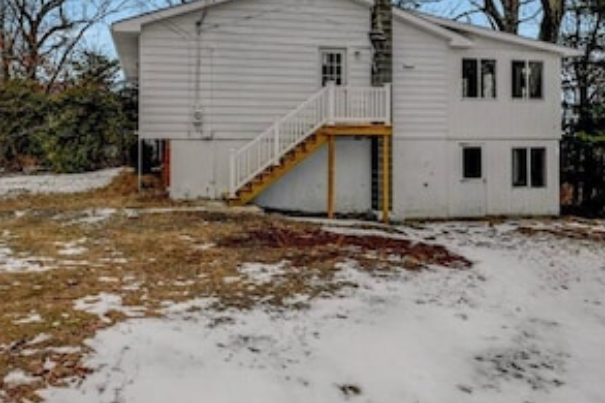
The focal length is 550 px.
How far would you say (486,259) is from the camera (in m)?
9.48

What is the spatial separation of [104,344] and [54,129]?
16.8 meters

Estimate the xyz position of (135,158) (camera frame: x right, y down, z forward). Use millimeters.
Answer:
(-6883, -1843, 22047)

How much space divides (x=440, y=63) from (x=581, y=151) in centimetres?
697

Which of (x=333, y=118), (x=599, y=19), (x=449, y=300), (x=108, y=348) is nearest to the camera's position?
(x=108, y=348)

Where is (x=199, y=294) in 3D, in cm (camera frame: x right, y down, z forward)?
(-114, 97, 609)

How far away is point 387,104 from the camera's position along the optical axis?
1371 cm

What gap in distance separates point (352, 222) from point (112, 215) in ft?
17.7

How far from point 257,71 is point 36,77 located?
16627 mm

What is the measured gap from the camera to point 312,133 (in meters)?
13.2

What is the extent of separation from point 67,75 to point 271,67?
615 inches

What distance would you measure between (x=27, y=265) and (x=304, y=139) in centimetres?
765

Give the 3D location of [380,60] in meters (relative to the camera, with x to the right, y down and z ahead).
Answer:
(2.02, -3.72, 14.15)

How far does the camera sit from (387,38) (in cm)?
1404

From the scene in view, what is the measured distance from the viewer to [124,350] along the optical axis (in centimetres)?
450

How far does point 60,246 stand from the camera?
7.98 meters

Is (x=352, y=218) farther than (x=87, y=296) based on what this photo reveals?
Yes

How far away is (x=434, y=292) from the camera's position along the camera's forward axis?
711cm

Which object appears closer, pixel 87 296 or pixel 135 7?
pixel 87 296

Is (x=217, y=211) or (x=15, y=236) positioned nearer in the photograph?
(x=15, y=236)

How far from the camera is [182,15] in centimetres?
1274

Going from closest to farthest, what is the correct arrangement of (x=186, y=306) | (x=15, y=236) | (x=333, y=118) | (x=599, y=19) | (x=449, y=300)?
1. (x=186, y=306)
2. (x=449, y=300)
3. (x=15, y=236)
4. (x=333, y=118)
5. (x=599, y=19)

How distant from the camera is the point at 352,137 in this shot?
14516 millimetres
